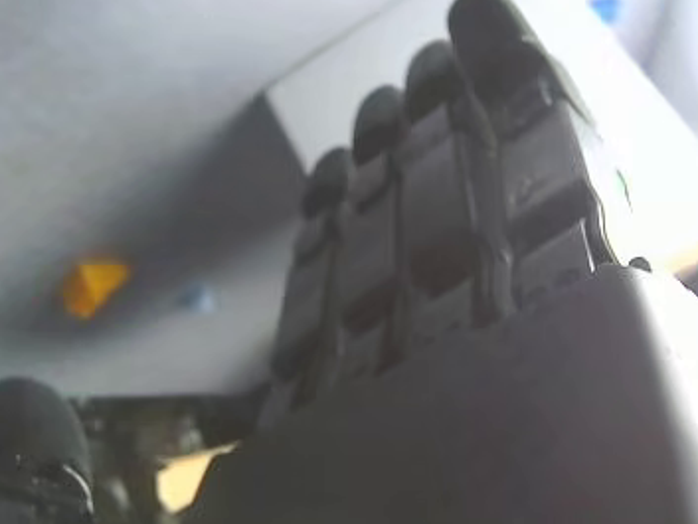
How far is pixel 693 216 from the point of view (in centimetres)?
25.4

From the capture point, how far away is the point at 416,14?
0.31 meters

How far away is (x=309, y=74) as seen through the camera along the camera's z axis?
1.035 ft

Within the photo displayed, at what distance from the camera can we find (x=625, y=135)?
0.27 meters

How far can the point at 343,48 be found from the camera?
0.31 m

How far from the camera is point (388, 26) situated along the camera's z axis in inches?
12.15

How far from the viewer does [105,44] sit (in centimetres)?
24.9
